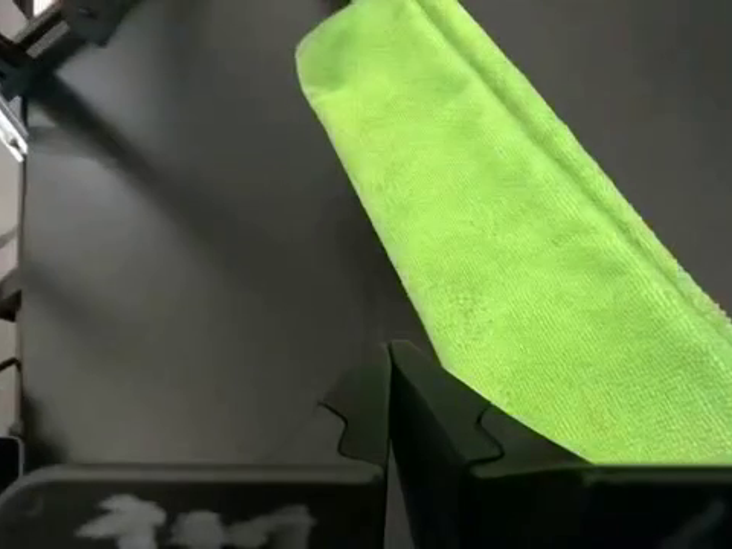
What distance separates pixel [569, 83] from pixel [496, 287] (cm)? Best guess: 11.7 centimetres.
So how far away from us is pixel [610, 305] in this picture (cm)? 20.6 centimetres from the camera.
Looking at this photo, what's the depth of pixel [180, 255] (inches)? 12.8 inches from the camera.
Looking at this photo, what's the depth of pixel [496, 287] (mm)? 228 millimetres from the camera.
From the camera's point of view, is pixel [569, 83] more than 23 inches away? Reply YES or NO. NO
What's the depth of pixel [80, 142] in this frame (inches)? About 16.8 inches from the camera.
